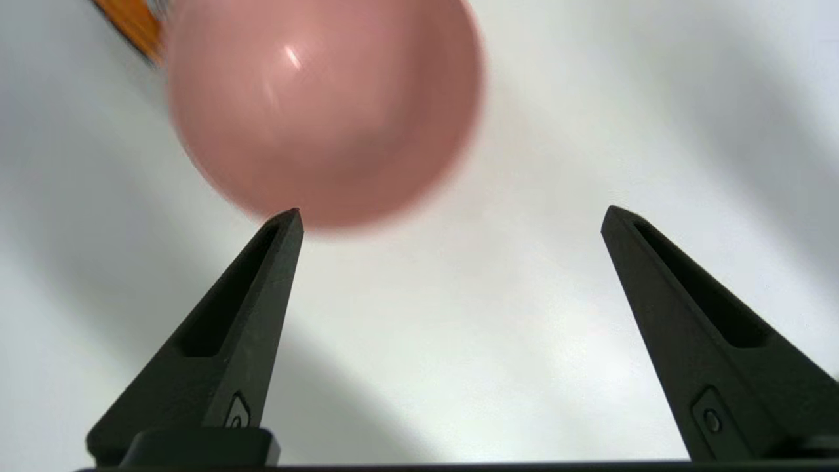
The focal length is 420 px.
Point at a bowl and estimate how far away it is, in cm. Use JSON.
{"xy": [325, 105], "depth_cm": 25.8}
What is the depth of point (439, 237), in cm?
28.3
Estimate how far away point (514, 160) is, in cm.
28.4
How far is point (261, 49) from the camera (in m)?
0.243
